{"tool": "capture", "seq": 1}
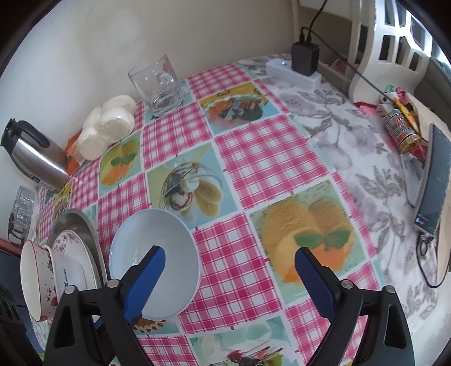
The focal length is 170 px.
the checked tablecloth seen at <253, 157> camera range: 225 mm
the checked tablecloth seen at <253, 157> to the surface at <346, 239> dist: 158 mm
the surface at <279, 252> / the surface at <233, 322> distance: 96 mm
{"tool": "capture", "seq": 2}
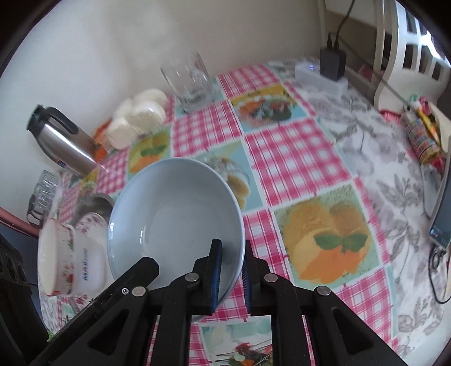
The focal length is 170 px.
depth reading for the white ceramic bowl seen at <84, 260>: 161 mm
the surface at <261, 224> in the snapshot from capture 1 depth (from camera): 193 mm
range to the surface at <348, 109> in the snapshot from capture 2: 227 mm
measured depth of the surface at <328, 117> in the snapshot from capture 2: 232 mm
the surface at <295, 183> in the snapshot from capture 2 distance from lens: 210 mm
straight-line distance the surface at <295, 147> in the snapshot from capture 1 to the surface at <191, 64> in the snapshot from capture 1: 367 mm
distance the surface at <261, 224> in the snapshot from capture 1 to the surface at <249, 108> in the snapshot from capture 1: 192 mm
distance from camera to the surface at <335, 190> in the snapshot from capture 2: 190 mm
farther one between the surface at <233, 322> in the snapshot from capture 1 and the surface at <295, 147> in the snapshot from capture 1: the surface at <295, 147> in the snapshot from capture 1
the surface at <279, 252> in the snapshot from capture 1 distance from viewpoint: 179 mm
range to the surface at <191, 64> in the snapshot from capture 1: 351 mm
